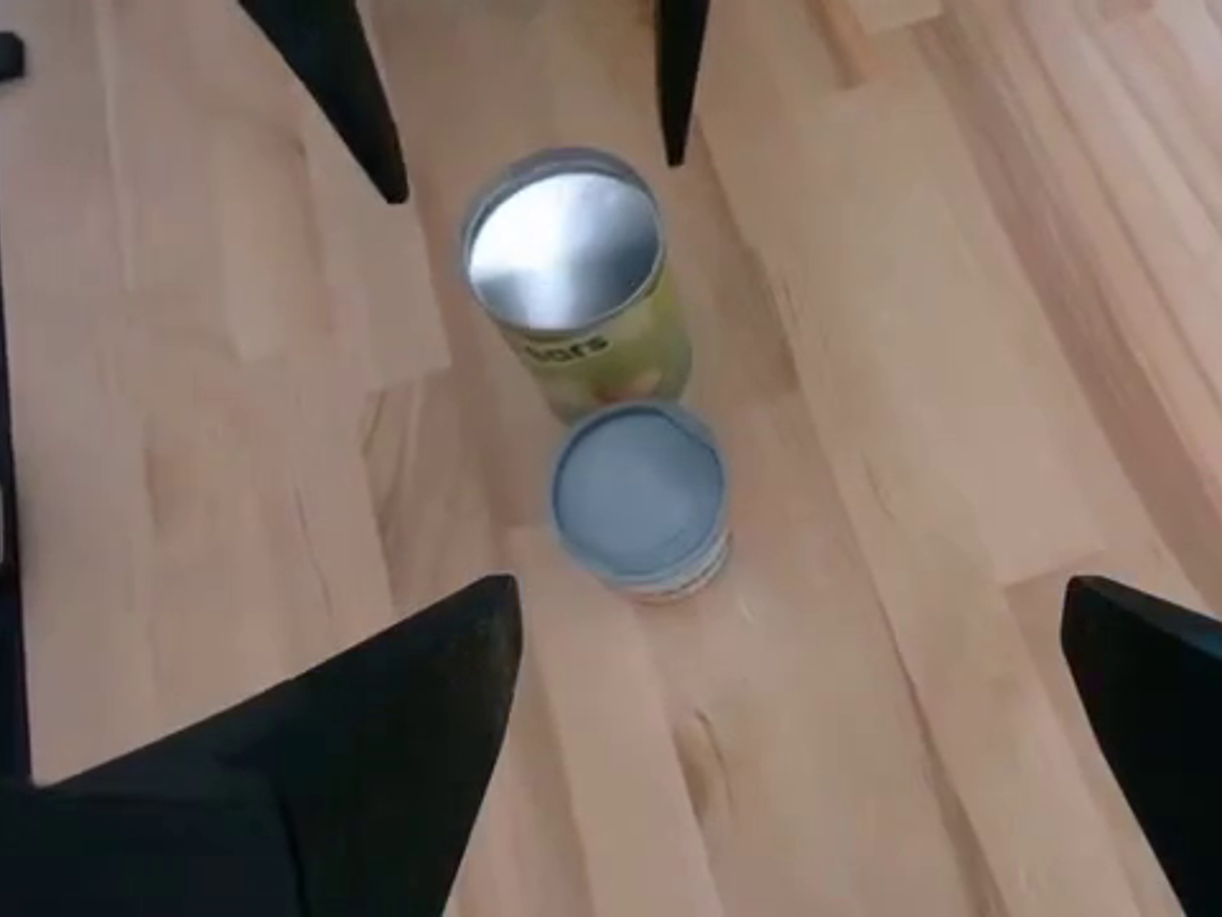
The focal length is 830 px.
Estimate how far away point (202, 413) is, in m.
0.36
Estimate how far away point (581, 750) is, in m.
0.31
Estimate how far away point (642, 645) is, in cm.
32.0
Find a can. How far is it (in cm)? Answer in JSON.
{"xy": [566, 276], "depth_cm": 26.3}
